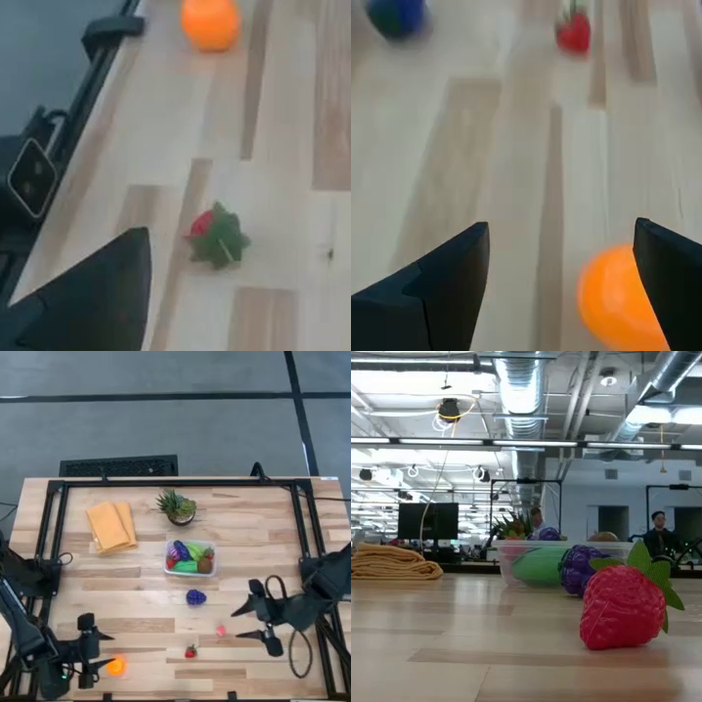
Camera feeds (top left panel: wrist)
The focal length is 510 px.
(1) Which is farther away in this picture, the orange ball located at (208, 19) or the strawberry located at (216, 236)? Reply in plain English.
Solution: The more distant is the orange ball.
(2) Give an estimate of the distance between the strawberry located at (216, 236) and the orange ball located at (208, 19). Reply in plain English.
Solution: Close to 8.5 in.
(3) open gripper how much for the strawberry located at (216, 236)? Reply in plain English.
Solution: I'd put it at 1.4 in.
